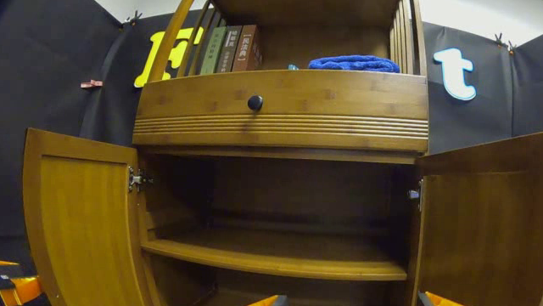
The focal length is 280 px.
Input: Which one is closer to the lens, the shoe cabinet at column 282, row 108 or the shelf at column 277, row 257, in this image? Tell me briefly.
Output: The shoe cabinet is nearer.
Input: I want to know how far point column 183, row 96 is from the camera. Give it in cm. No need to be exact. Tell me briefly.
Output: Looks like 45 cm.
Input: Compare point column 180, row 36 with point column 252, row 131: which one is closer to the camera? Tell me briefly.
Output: Point column 252, row 131, I think.
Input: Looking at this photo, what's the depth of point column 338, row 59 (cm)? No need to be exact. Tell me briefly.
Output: Roughly 51 cm.
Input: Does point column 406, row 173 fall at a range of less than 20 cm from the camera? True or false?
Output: false
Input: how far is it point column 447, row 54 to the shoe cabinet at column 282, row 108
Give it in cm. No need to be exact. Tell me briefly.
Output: My estimate is 96 cm.
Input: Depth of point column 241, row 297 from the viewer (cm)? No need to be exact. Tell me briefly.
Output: The depth is 70 cm.
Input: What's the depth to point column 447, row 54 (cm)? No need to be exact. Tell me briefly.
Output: 91 cm.
